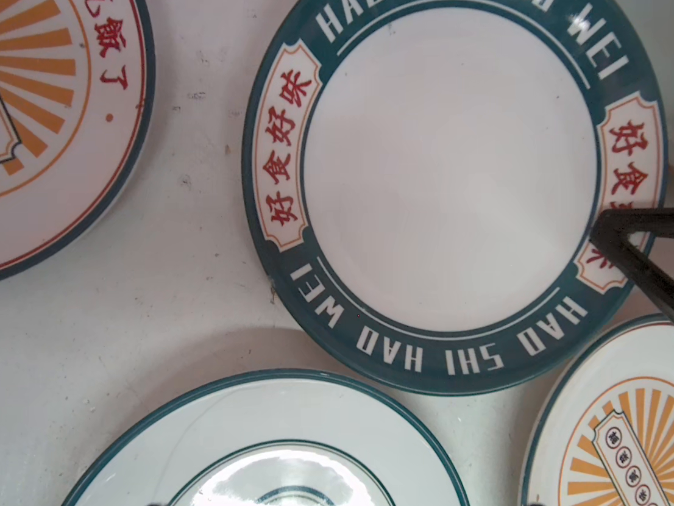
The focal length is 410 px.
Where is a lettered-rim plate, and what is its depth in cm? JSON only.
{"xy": [468, 362], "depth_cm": 20.4}
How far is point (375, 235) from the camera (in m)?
0.206
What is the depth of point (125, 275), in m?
0.184
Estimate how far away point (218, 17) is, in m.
0.194
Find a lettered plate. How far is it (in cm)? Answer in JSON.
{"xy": [456, 118], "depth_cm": 20.9}
